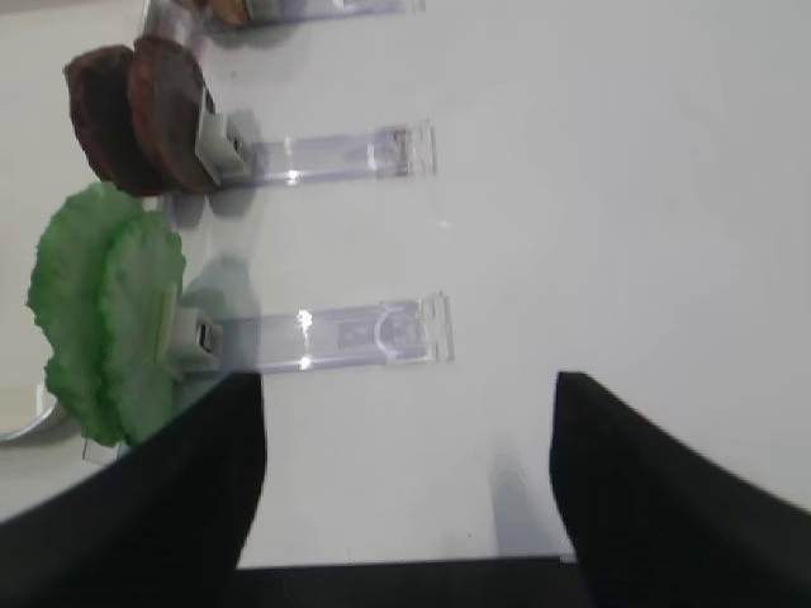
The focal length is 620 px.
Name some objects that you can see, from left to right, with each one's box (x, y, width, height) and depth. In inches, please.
white plate: [0, 384, 46, 57], 13.5 in
green lettuce leaf: [28, 184, 115, 262], 9.3 in
brown meat patty: [65, 46, 104, 150], 12.6 in
green lettuce leaf: [99, 212, 86, 233], 11.4 in
brown meat patty: [128, 37, 89, 157], 13.0 in
clear plastic rail: [217, 293, 237, 82], 13.4 in
clear plastic rail: [220, 120, 217, 69], 15.6 in

